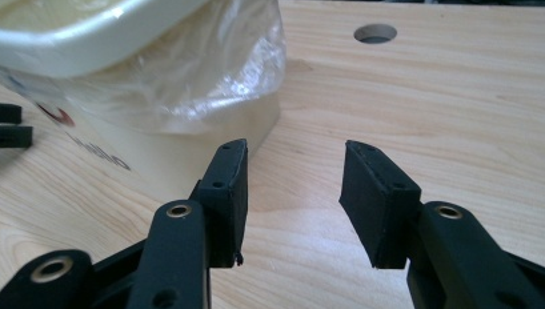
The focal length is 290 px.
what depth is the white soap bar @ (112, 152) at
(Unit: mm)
I can't answer that: there isn't a white soap bar in the photo.
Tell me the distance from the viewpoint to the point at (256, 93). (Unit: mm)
In this image, the depth of the point at (256, 93) is roughly 173 millimeters.
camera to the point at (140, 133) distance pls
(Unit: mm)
From the viewpoint of this photo, the point at (140, 133) is 156 millimeters away.
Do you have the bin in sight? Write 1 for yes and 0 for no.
1
